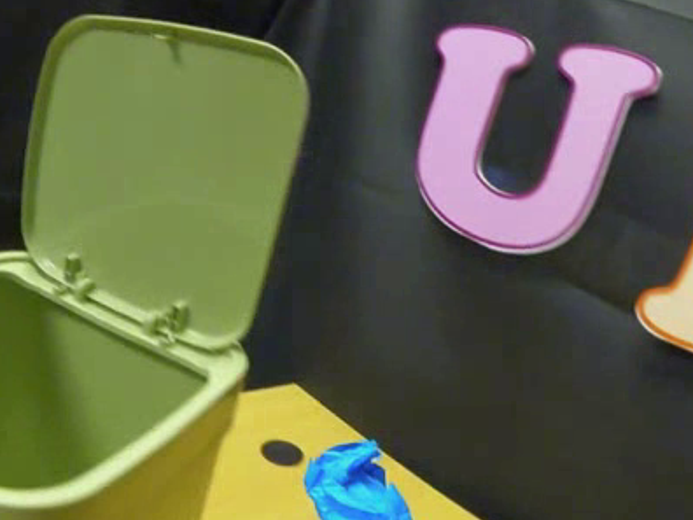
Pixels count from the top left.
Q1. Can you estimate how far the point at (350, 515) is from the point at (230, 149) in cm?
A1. 19.5

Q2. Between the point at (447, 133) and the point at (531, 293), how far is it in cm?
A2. 24.5

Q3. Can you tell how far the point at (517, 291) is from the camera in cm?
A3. 60.5

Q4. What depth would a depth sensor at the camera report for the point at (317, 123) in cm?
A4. 84.7

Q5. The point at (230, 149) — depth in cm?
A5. 26.4

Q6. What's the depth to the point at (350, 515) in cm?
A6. 13.1

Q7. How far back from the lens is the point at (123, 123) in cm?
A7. 28.0

